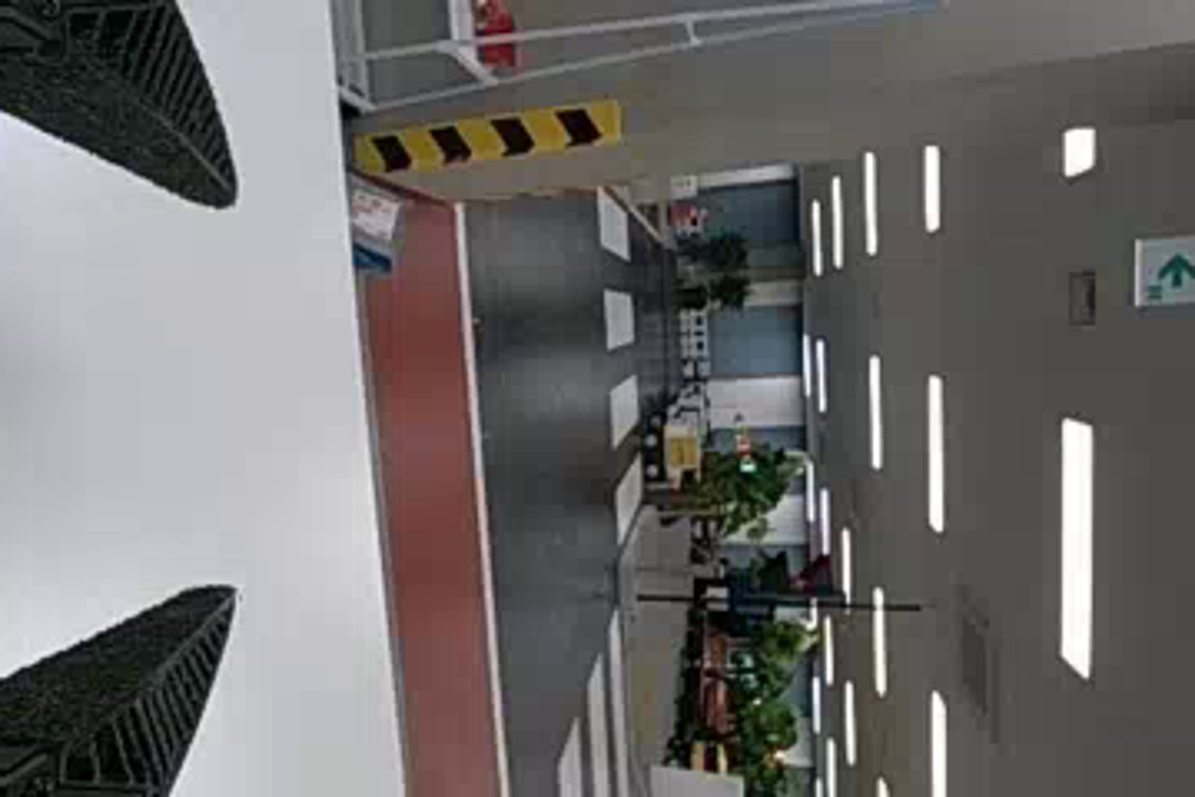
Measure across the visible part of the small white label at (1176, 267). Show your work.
Physical span ≈ 22.3 cm
Opposite edges: (1176, 237), (1176, 303)
Span in pixels = 303 − 237 = 66 px
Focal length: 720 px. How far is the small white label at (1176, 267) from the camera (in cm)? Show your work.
Depth = focal length × physical span / span in pixels = 720 × 22.3 / 66 = 243.3 cm
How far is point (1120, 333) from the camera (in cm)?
310.6
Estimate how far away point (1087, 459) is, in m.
3.384
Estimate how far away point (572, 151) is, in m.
2.159
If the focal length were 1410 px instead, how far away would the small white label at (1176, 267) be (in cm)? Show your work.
Depth = focal length × physical span / span in pixels = 1410 × 22.3 / 66 = 476.4 cm
